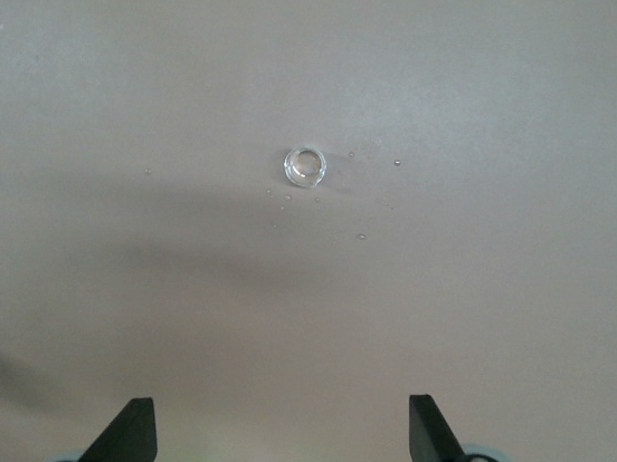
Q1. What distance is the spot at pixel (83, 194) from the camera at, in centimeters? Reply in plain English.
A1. The z-distance from the camera to the spot at pixel (83, 194) is 62.3 centimeters.

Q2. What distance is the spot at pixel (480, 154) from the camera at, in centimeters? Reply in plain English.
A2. The z-distance from the camera to the spot at pixel (480, 154) is 58.1 centimeters.

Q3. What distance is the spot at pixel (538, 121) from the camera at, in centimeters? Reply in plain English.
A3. The z-distance from the camera to the spot at pixel (538, 121) is 56.9 centimeters.

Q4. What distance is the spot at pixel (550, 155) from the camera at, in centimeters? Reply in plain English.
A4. The z-distance from the camera to the spot at pixel (550, 155) is 57.6 centimeters.

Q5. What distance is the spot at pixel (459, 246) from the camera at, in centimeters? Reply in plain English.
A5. The z-distance from the camera to the spot at pixel (459, 246) is 60.6 centimeters.

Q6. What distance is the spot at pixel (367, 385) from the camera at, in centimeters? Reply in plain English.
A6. The z-distance from the camera to the spot at pixel (367, 385) is 65.3 centimeters.

